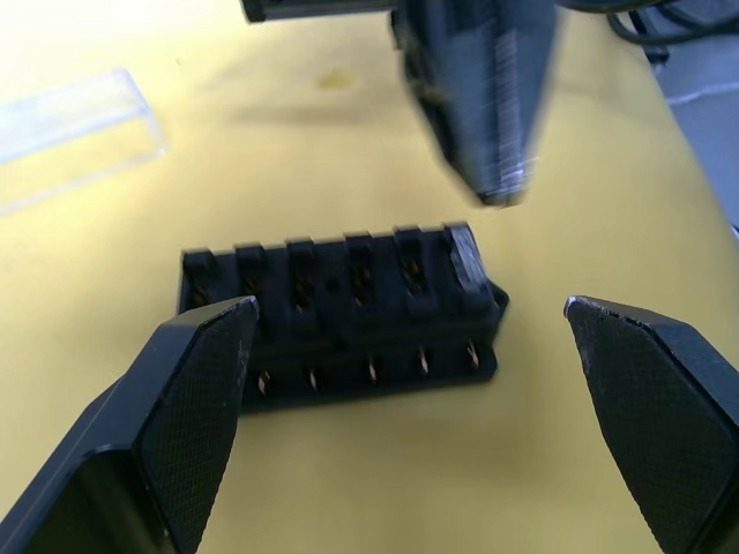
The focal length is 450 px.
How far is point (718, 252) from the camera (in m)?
0.161
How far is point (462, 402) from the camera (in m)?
0.131
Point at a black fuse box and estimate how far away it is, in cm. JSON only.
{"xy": [367, 316], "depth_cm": 12.0}
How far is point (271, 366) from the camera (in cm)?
12.3
